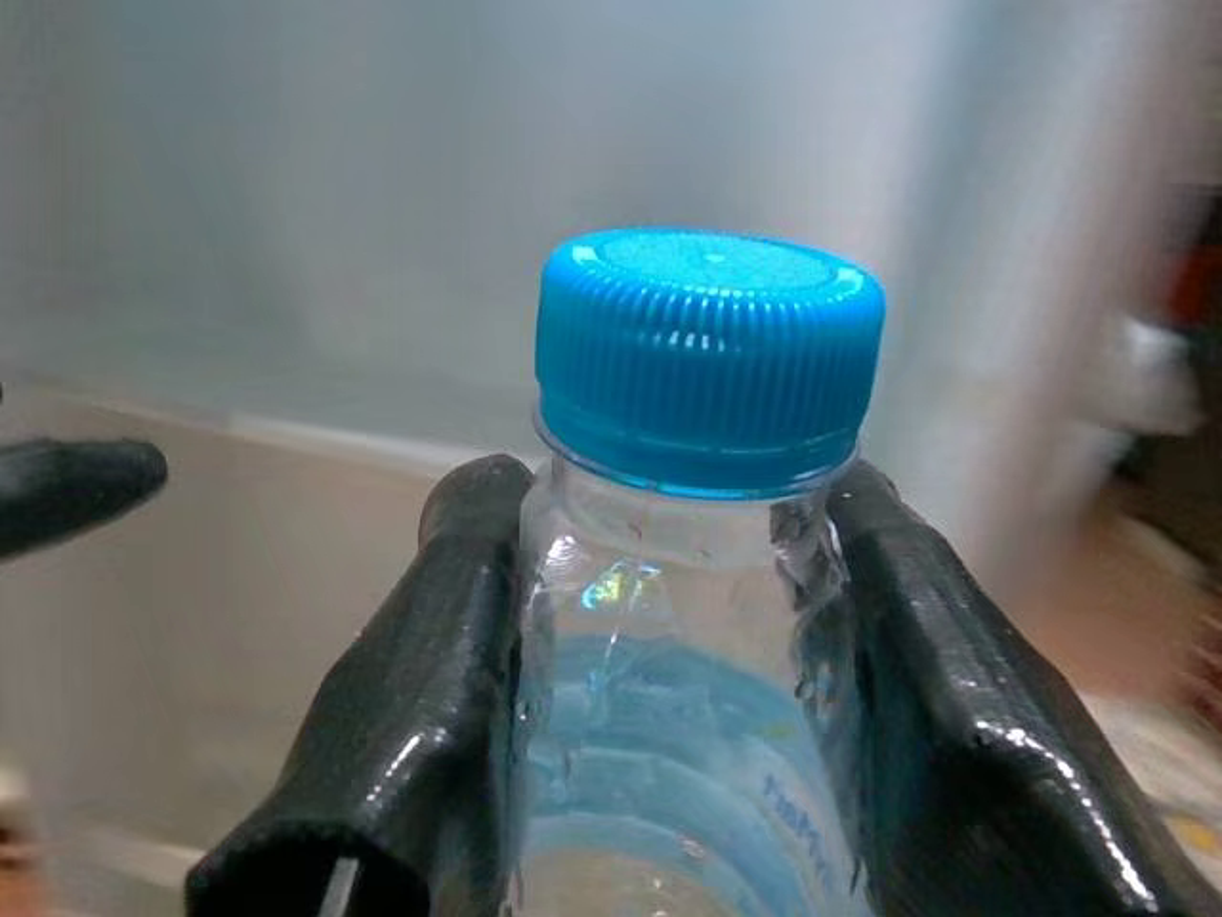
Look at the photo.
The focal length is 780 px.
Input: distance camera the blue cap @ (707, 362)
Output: About 6.0 centimetres.
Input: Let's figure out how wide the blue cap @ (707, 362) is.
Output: About 3.0 centimetres.
